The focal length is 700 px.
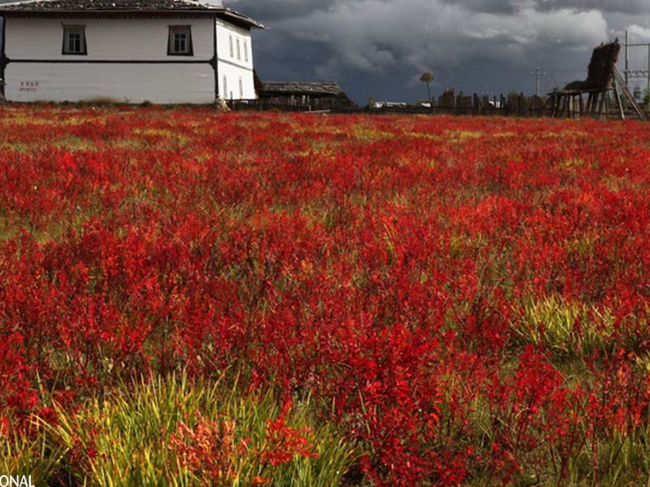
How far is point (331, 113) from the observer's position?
3678cm

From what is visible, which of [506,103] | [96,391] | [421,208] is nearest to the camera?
[96,391]

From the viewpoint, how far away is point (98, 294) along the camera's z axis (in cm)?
409

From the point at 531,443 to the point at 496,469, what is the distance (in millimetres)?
310

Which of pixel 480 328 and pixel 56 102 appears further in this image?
pixel 56 102

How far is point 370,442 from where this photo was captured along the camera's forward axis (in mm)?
2506

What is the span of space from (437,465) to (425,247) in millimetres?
3259

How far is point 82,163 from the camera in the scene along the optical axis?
9.58m

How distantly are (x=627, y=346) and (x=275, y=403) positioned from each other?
6.85ft

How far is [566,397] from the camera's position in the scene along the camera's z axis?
2.97m

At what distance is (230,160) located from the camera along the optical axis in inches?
422

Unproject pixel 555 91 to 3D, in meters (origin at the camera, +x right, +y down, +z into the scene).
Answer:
(14.67, -9.70, 43.45)

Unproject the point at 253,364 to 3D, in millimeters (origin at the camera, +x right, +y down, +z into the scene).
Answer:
(-341, 578, 3360)

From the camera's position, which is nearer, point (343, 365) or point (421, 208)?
point (343, 365)

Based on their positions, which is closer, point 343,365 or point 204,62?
point 343,365

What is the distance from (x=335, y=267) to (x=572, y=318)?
1.67 metres

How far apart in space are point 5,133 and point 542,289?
13114 millimetres

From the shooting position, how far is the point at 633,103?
4116 centimetres

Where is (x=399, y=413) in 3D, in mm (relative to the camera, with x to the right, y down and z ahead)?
(250, 570, 2351)

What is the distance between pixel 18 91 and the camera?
46.0 metres

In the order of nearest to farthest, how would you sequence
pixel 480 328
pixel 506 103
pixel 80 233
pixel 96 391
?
pixel 96 391, pixel 480 328, pixel 80 233, pixel 506 103

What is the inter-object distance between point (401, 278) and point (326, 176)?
513 cm

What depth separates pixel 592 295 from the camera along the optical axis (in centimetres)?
469
